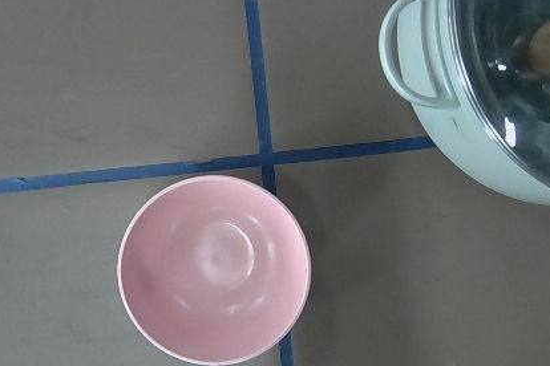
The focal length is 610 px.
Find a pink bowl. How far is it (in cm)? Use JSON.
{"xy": [214, 259], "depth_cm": 47.1}
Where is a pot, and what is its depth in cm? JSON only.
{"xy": [542, 17], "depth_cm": 42.7}
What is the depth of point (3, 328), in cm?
48.1
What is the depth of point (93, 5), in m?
0.460
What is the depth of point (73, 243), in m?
0.477
